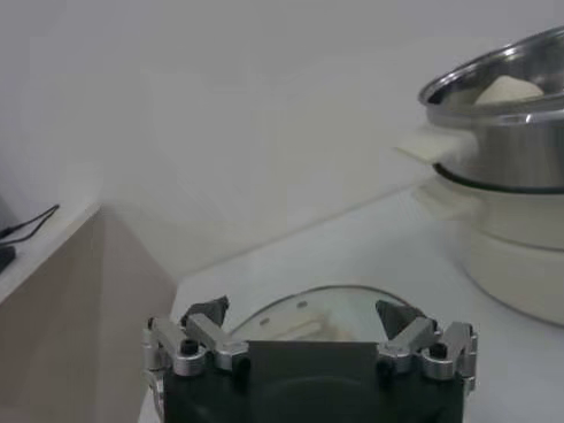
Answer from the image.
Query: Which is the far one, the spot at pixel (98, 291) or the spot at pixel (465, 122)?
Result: The spot at pixel (98, 291), I'd say.
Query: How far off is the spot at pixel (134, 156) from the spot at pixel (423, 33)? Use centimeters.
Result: About 52.6 centimetres.
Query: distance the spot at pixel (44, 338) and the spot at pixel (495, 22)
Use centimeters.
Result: 101.6 centimetres
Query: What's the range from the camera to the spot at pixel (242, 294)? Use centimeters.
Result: 59.2 centimetres or so.
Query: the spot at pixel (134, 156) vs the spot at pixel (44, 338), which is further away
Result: The spot at pixel (44, 338) sits farther back.
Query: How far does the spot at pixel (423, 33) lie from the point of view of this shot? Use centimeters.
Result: 61.5 centimetres from the camera.
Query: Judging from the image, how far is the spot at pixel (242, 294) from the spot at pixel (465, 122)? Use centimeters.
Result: Roughly 41.1 centimetres.
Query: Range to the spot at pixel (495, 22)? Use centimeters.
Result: Looks like 61.5 centimetres.
